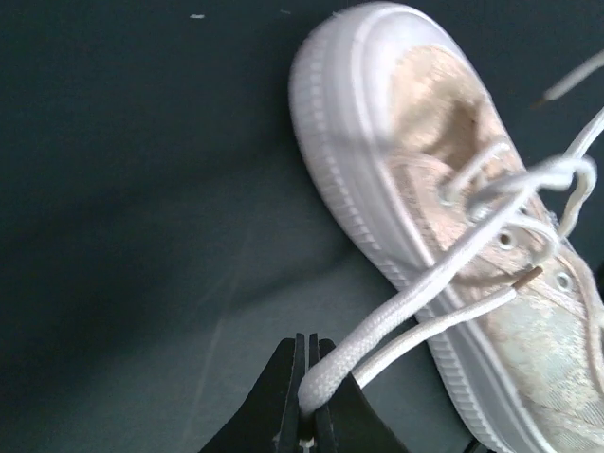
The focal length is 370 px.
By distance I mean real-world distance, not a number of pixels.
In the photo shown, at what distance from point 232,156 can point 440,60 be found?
4.05 inches

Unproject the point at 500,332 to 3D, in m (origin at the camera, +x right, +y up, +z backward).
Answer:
(0.082, -0.044, -0.153)

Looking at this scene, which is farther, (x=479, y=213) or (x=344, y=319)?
(x=344, y=319)

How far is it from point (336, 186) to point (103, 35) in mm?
118

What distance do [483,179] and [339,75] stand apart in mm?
77

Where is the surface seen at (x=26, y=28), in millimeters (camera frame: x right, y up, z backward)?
(-108, 77, -146)

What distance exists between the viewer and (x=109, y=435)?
0.139 meters

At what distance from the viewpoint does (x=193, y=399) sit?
0.152 m

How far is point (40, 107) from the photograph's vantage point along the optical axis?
14.4cm

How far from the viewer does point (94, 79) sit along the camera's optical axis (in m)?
0.153

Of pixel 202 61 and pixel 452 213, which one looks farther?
pixel 202 61

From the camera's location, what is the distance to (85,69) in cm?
15.2

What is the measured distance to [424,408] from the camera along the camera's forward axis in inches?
7.70

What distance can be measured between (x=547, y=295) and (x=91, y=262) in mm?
183

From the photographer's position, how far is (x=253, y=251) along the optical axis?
6.70 inches

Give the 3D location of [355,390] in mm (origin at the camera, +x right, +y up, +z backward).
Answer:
(9, -29, -64)

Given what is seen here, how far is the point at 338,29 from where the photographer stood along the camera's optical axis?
15.4 cm

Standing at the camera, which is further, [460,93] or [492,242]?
[460,93]

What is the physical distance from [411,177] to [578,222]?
199 mm

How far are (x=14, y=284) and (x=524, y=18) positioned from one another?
350 millimetres

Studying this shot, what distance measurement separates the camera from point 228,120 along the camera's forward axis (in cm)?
17.4
